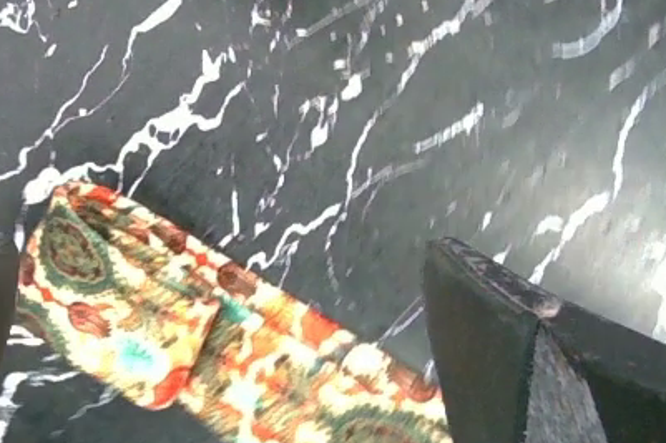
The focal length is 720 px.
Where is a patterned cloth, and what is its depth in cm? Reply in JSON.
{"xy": [156, 316], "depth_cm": 24.7}
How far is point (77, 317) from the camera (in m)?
0.26
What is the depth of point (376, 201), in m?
0.26
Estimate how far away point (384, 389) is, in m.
0.24
